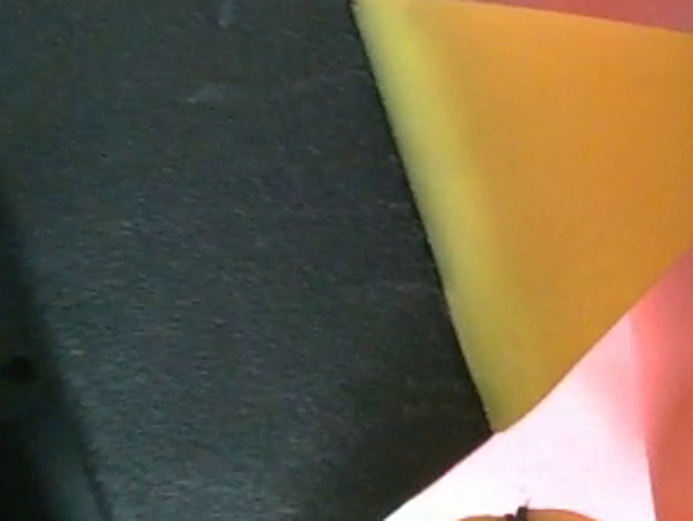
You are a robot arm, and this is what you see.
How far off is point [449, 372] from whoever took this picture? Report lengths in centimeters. 7.1 cm
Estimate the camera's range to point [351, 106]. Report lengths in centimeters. 6.9 cm
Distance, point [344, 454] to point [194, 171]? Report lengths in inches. 1.0 in
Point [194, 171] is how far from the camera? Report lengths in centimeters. 7.1 cm
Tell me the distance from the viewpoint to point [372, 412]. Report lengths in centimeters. 7.2 cm
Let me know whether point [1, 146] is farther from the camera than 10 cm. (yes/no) no
